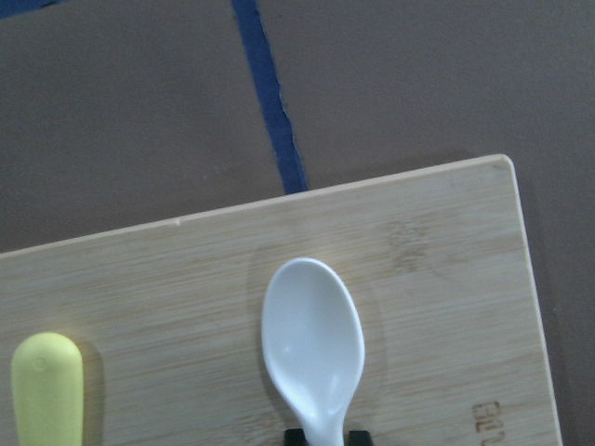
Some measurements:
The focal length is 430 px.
- distance the surface at 170,53 and the surface at 53,335
[centimetres] Round it.
- That's roughly 11 centimetres.
- What's the distance to the surface at 254,18 from the camera position, in centimetres? Round it.
- It's roughly 16 centimetres from the lens.
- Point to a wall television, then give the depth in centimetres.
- The camera can't see the wall television from here.
